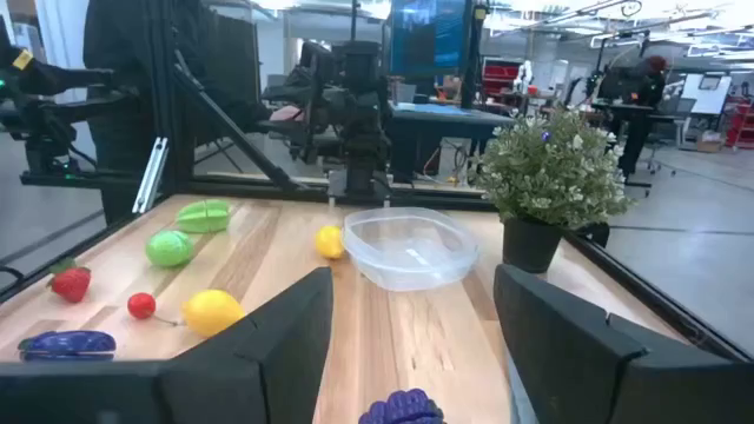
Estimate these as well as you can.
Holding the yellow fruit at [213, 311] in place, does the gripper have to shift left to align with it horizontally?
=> Yes
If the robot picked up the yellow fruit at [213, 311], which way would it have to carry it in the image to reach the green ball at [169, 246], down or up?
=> Up
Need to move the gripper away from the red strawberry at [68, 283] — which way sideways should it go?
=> Right
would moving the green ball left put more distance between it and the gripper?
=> Yes
